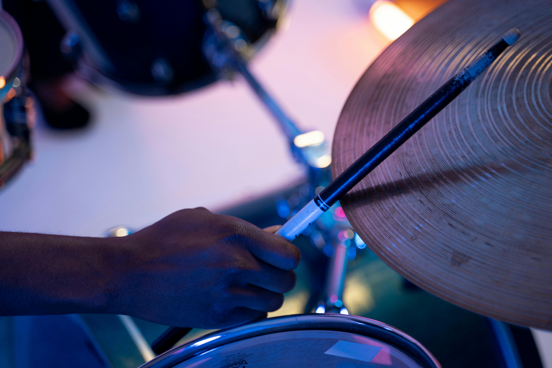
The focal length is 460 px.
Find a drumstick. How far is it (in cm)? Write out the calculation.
Location: (372, 159)
Opposite edges: (154, 349), (519, 32)
Size in pixels = √((519 − 154)² + (349 − 32)²) = 483 px
True size ≈ 38.0 cm
Distance = focal length × true size / size in pixels = 460 × 38.0 / 483 = 36.2 cm
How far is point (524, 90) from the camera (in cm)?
39.1
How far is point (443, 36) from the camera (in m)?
0.455
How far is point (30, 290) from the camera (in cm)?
36.8
